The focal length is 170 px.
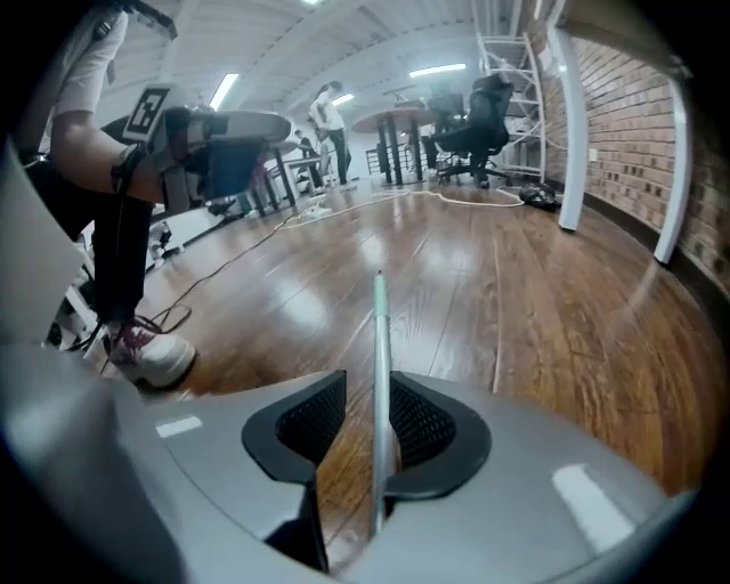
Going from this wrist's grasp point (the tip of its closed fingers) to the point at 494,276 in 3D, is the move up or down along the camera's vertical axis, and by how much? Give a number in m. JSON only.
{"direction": "up", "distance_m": 0.072}

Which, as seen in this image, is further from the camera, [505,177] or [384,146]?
[384,146]

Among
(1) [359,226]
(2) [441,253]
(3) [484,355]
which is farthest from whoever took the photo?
(1) [359,226]

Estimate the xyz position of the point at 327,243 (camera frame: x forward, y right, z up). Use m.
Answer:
(0.522, -0.118, 0.137)

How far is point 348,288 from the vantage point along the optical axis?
1.016 ft

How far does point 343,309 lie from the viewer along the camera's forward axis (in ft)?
0.869

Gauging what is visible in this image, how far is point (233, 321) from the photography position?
0.294 metres

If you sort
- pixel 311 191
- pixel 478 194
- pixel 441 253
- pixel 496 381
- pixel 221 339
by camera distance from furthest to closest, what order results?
pixel 311 191
pixel 478 194
pixel 441 253
pixel 221 339
pixel 496 381

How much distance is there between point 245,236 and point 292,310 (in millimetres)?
1090

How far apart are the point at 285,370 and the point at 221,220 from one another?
4247 mm

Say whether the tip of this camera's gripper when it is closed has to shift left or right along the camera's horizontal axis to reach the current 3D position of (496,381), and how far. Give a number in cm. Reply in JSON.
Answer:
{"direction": "right", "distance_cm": 13.7}

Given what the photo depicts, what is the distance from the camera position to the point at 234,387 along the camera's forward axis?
177 millimetres

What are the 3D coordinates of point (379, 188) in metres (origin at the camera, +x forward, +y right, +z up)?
(1.572, 0.135, 0.980)

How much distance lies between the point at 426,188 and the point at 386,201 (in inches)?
20.14

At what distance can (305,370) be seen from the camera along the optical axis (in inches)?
7.42

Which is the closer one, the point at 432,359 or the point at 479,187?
the point at 432,359

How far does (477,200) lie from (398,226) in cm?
55.0

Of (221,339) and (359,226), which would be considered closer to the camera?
(221,339)

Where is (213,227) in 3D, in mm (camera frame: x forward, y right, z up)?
(2787, -3153, 1244)

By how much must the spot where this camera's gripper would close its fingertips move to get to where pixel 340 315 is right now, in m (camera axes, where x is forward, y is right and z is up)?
(0.149, -0.031, 0.011)

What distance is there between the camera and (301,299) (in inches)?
12.07

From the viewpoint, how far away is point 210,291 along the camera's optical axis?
436 mm

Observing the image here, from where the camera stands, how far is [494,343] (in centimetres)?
16.7

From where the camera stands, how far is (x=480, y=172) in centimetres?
107.8

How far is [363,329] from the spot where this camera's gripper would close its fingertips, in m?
0.119

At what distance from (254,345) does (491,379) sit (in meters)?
0.313

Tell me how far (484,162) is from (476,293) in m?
1.741
